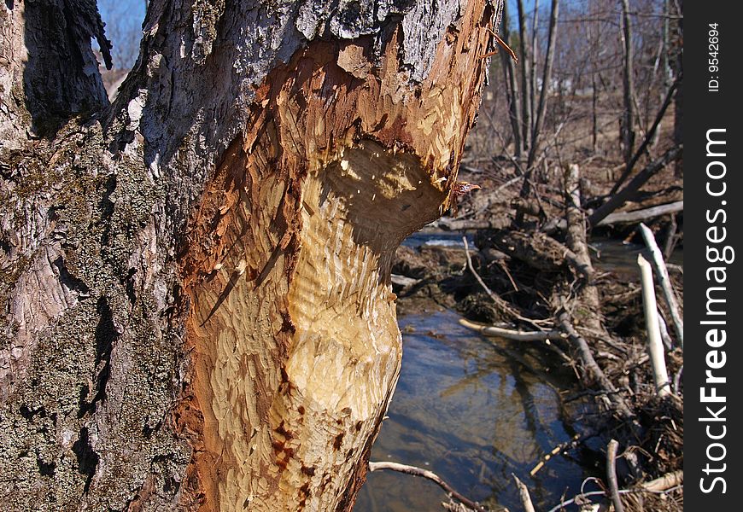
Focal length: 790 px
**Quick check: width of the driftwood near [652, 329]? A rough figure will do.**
around 0.06 m

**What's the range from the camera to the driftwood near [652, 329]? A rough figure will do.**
around 3.97 m

